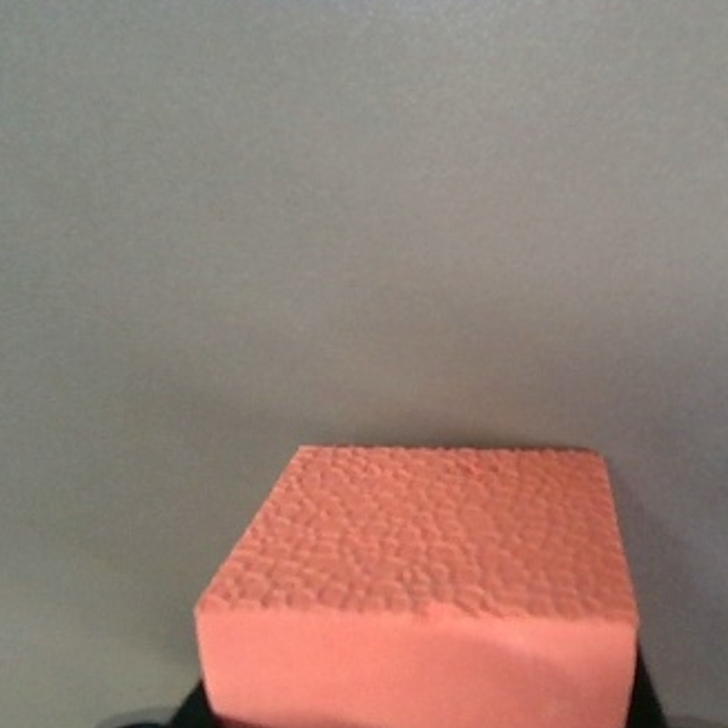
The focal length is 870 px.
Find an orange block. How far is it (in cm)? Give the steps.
Position in the image: (417, 624)
Opposite edges: (203, 670), (633, 670)
Size in pixels = 633 - 203 = 430 px
Physical size ~ 6.0 cm
Depth = focal length * physical size / size in pixels = 870 * 6.0 / 430 = 12.1 cm
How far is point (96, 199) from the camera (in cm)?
16.5
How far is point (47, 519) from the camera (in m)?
0.188
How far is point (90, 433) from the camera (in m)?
0.180
